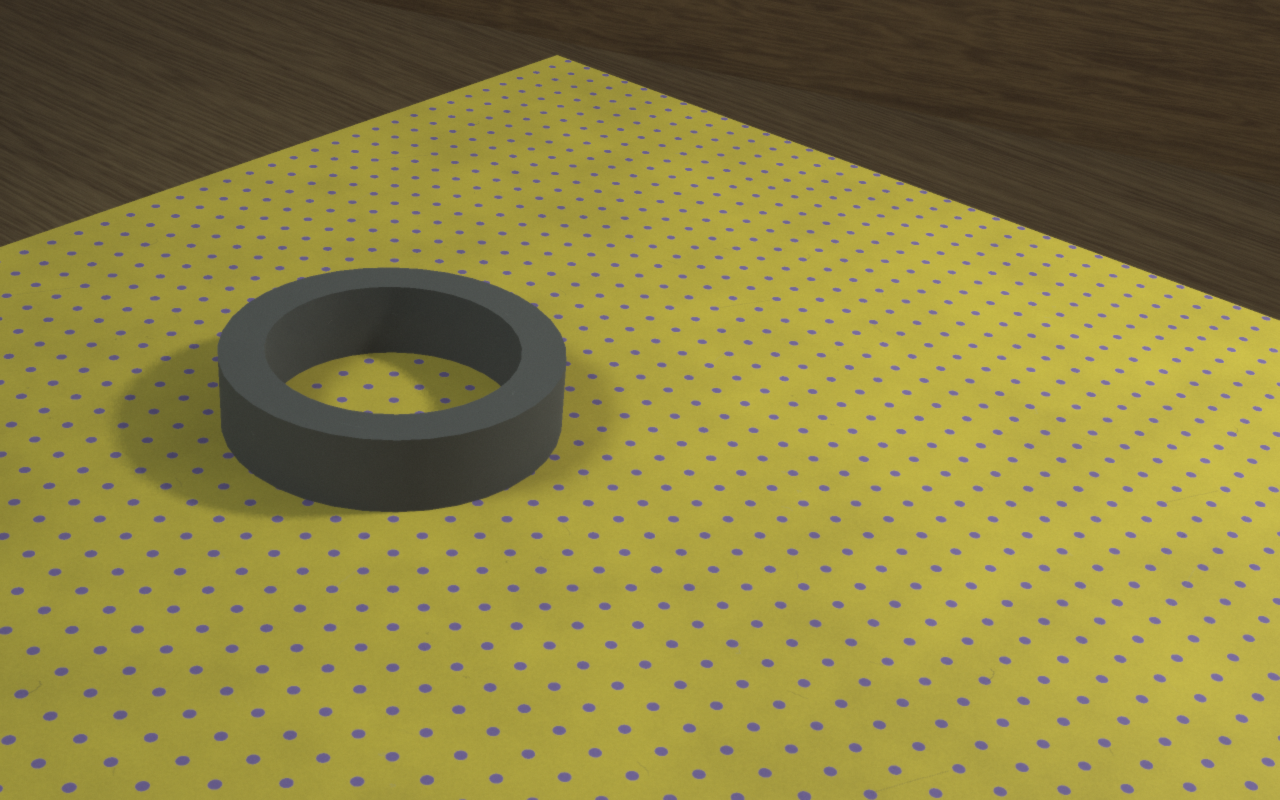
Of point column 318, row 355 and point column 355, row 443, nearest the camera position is point column 355, row 443.
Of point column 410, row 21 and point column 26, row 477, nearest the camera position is point column 26, row 477.
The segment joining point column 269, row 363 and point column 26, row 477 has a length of 78 mm.
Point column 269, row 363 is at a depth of 522 mm.
